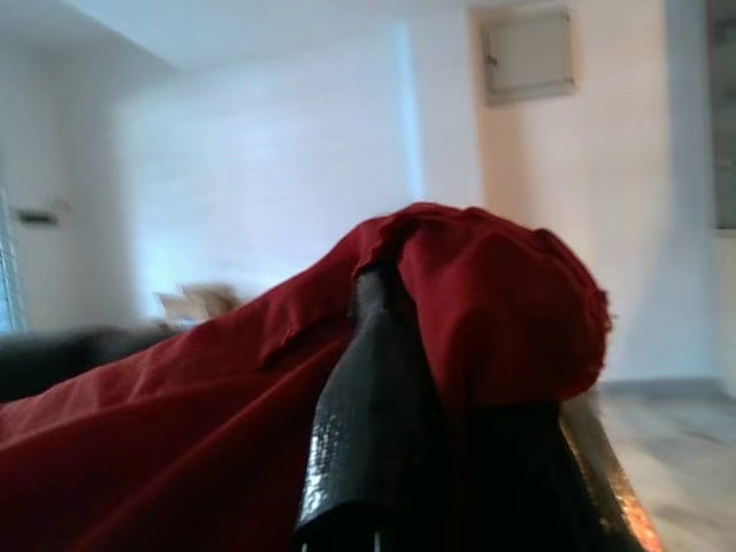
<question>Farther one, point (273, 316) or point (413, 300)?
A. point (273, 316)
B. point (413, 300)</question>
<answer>A</answer>
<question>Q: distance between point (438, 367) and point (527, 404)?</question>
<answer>1.2 cm.</answer>
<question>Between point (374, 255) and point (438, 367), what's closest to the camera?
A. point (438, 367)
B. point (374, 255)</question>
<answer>A</answer>
